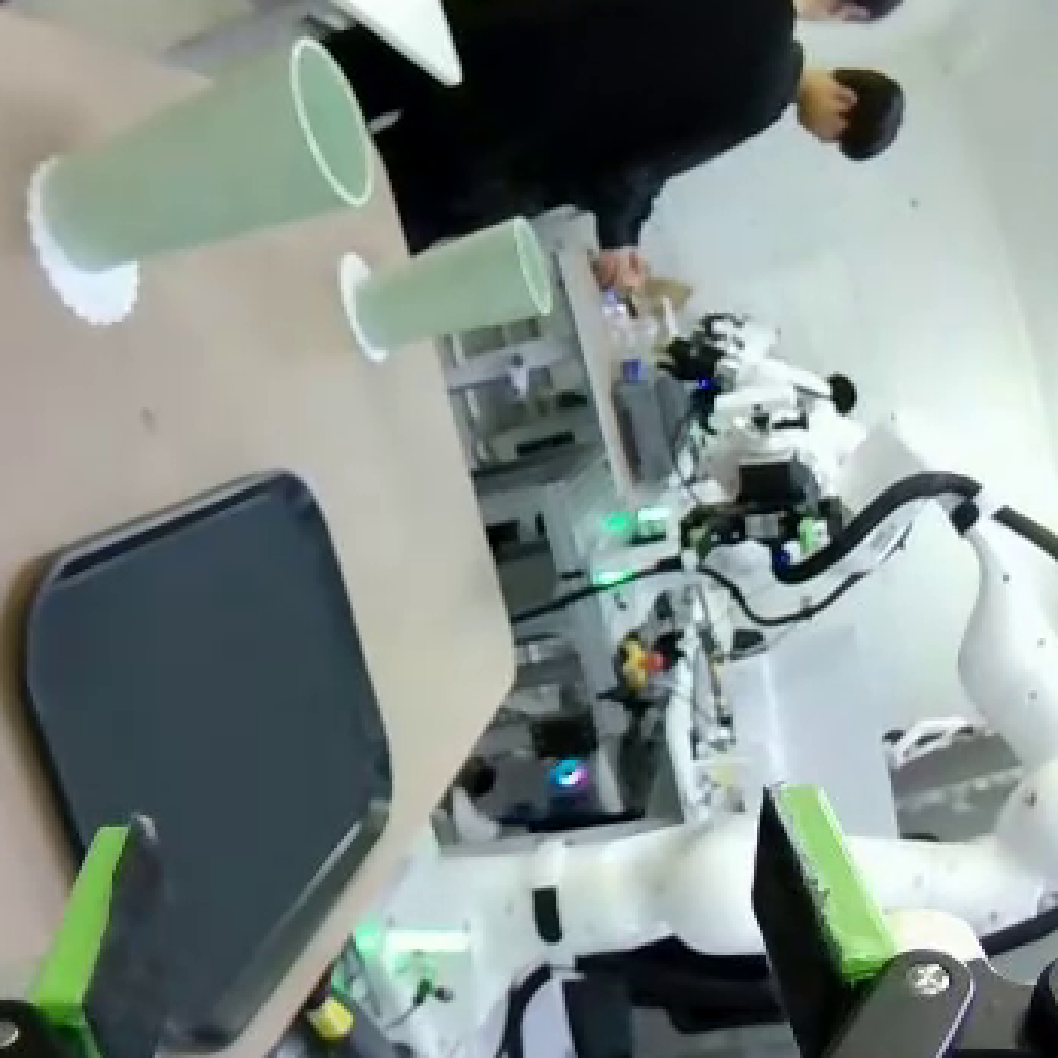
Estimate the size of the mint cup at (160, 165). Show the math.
Actual size ≈ 17.7 cm
Edge pixels: (41, 196), (359, 115)
Size in pixels = √((359 - 41)² + (196 - 115)²) = 328 px
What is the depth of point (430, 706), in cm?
91.4
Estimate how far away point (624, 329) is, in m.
2.54
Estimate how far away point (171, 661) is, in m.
0.57
